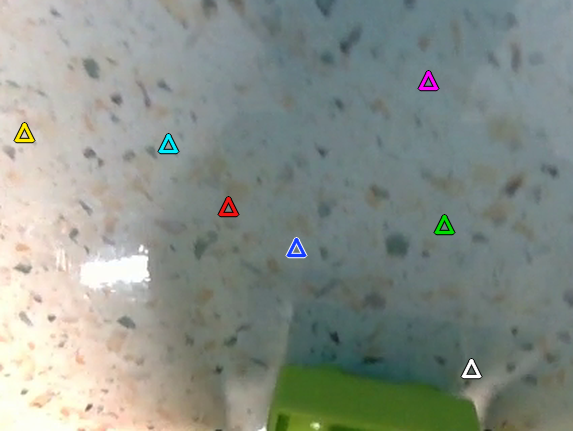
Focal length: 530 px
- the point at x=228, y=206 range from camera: 3.1 inches
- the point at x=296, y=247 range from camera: 3.1 inches
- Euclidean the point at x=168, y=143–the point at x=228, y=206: 0.5 inches
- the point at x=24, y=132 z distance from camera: 3.1 inches
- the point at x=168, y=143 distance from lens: 3.0 inches
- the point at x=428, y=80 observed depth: 2.6 inches
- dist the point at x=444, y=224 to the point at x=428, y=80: 0.8 inches
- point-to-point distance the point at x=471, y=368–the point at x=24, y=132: 3.0 inches
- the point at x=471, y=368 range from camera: 3.3 inches
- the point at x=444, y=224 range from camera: 2.9 inches
